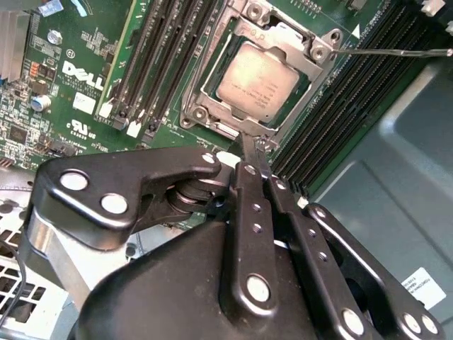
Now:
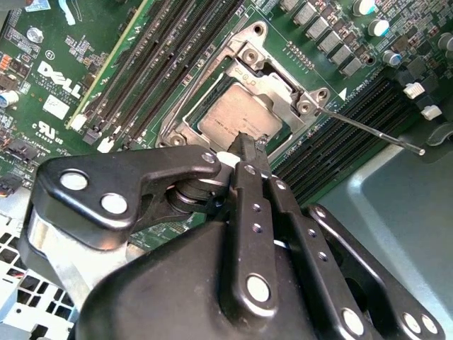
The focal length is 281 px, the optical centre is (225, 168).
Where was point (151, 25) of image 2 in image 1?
[155, 3]
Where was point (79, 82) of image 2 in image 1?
[100, 74]
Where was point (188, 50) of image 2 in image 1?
[194, 20]
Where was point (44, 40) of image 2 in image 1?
[63, 40]
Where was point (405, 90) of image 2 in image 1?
[423, 9]
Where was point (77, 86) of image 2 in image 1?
[99, 79]
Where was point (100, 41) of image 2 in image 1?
[112, 30]
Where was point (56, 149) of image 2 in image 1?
[91, 144]
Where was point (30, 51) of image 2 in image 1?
[53, 54]
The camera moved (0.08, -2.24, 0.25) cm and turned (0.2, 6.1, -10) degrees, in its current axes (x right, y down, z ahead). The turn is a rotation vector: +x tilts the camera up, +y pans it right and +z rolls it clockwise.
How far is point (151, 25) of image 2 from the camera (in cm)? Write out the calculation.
Match in image 1: (155, 3)
Lens distortion: small
With the camera's turn undone = (155, 3) rotated by (-0.2, -6.1, 10) degrees = (153, -13)
Parallax in y = -13 - 25 = -38 px
Pixels from centre = -13 - 168 = -181 px
Depth = (focal length × move down - pixels from centre × move ahead) / parallax = (281 × (-2.24) - (-181) × 0.25) / (-38) = (-629.44 - (-45.25)) / (-38) = -584.19 / (-38) = 15.4 cm
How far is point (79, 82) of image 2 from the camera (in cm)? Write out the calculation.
Match in image 1: (100, 74)
Lens distortion: small
With the camera's turn undone = (100, 74) rotated by (-0.2, -6.1, 10) degrees = (82, 46)
Parallax in y = 46 - 82 = -36 px
Pixels from centre = 46 - 168 = -122 px
Depth = (focal length × move down - pixels from centre × move ahead) / parallax = (281 × (-2.24) - (-122) × 0.25) / (-36) = (-629.44 - (-30.5)) / (-36) = -598.94 / (-36) = 16.6 cm
